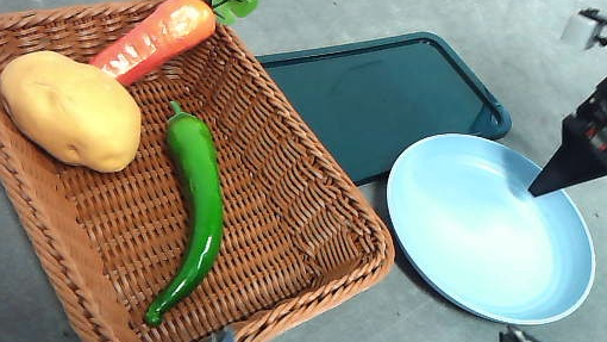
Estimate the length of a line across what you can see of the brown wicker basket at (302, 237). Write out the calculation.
Physical span ≈ 20.1 cm
Edges: (25, 230), (285, 99)
Apparent span = √((285 − 25)² + (230 − 99)²) = 291 px
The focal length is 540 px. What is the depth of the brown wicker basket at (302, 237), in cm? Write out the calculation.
Distance from the camera = focal length × physical span / apparent span = 540 × 20.1 / 291 = 37.3 cm
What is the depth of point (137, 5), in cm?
42.8
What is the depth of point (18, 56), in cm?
38.7
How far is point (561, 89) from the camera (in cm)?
67.4
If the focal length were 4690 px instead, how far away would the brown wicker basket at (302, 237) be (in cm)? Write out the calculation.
Distance from the camera = focal length × physical span / apparent span = 4690 × 20.1 / 291 = 323.9 cm
